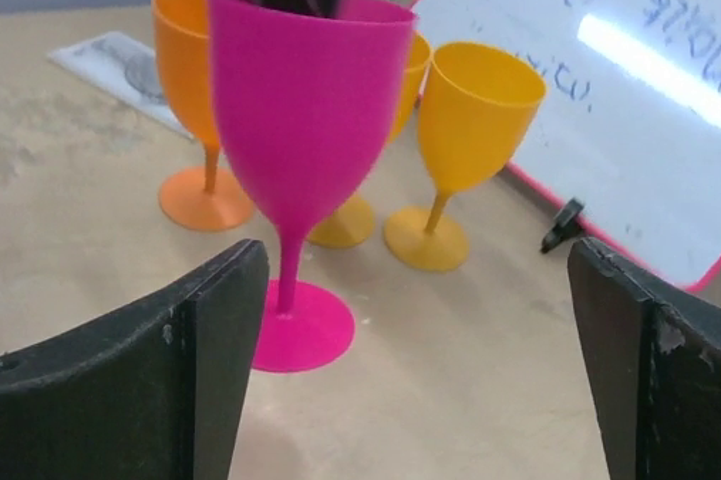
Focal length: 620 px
**Question:** If the yellow goblet at (472, 121) rolls and bumps the pink goblet at (305, 70), does the pink goblet at (305, 70) get pushed right or left as the camera sees it? Answer in JSON.
**Answer:** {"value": "left"}

**Question:** Reading across the image the way English is read, which one comes earlier, the pink goblet at (305, 70) or the yellow goblet at (472, 121)? Answer in JSON.
**Answer:** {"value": "the pink goblet"}

**Question:** If the two objects were actually the same size, which would look bigger in the image, the pink goblet at (305, 70) or the yellow goblet at (472, 121)? Answer in JSON.
**Answer:** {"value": "the pink goblet"}

